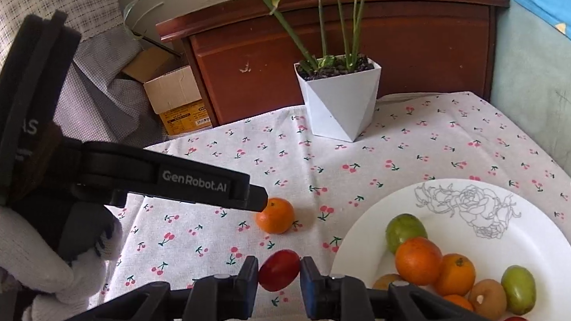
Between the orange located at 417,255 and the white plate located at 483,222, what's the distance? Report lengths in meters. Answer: About 0.099 meters.
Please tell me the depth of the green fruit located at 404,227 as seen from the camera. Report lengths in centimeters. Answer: The depth is 18.8 centimeters.
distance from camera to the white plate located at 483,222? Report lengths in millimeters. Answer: Roughly 199 millimeters from the viewpoint.
